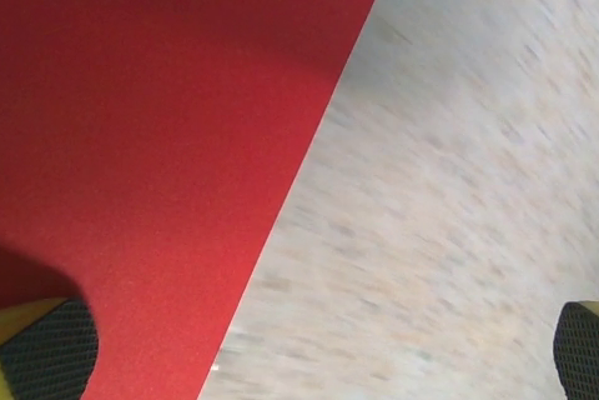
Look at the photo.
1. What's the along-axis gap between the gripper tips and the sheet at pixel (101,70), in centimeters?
1.0
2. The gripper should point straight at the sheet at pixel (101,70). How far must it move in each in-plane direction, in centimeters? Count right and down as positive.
[-3.7, -4.7]
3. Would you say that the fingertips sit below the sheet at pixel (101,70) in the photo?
yes
